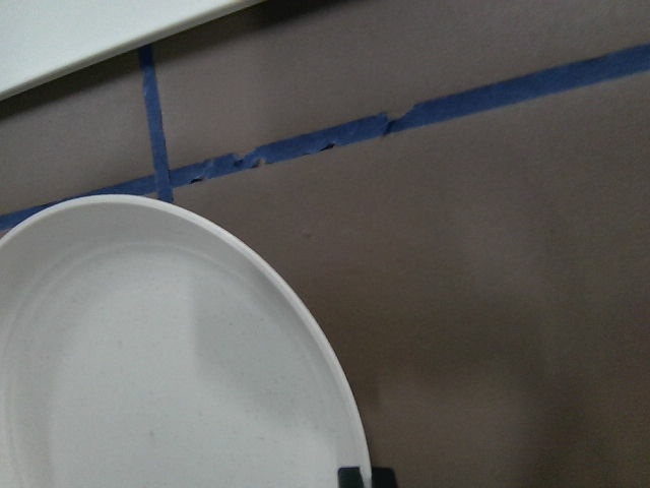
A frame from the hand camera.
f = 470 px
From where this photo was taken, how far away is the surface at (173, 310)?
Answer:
Roughly 19.8 centimeters
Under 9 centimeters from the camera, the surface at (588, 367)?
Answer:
No
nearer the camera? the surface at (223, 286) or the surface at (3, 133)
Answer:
The surface at (223, 286)
